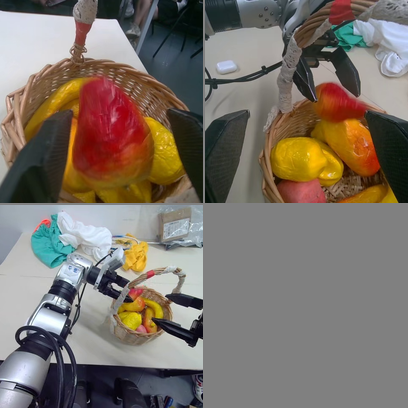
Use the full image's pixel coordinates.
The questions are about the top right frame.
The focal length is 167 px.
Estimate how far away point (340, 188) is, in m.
0.250
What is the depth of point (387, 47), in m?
0.549
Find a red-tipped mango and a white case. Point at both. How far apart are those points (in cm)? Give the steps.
Red-tipped mango: pixel (338, 104), depth ≈ 20.0 cm
White case: pixel (226, 66), depth ≈ 42.7 cm
Difference across the image ≈ 24.7 cm
Depth difference = 42.7 - 20.0 = 22.7 cm
Total distance = √(difference across the image² + depth difference²) = √(24.7² + 22.7²) = 33.5 cm
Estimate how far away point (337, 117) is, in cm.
21.5
